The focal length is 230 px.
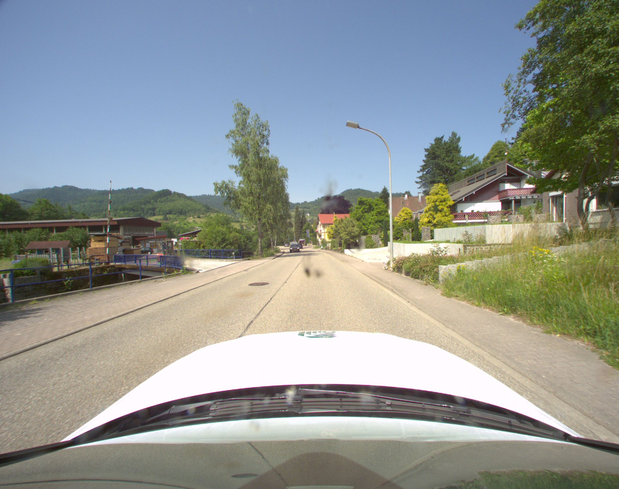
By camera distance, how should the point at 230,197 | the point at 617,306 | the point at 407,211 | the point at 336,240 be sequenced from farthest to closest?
the point at 407,211 → the point at 336,240 → the point at 230,197 → the point at 617,306

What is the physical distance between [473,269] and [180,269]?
16142mm

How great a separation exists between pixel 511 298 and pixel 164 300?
348 inches

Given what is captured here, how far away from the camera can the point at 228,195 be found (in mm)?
25346

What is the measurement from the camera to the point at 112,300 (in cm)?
728

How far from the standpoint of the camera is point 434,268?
7.83m

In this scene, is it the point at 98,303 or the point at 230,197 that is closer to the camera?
the point at 98,303

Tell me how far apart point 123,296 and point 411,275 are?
1042 centimetres

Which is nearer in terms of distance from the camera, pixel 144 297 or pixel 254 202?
pixel 144 297

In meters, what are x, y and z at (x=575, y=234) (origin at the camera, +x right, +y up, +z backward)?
(6.90, 0.22, -6.11)

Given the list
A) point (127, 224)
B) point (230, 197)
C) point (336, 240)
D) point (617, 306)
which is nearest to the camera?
point (617, 306)

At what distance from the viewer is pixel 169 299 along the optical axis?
7.23 metres

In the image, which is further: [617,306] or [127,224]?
[127,224]

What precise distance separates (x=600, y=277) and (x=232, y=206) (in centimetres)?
2704

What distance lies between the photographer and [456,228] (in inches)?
841

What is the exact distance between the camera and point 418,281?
8136 millimetres

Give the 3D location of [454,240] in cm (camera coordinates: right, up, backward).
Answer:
(1154, 19, -1900)

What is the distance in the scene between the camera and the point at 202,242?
36428 mm

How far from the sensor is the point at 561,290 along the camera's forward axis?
3720mm

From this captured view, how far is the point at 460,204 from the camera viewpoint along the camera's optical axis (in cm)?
3079

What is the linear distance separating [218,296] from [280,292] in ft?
6.26

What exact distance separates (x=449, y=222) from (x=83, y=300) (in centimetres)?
3235

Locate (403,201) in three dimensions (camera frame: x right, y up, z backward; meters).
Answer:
(23.36, 10.71, -60.05)
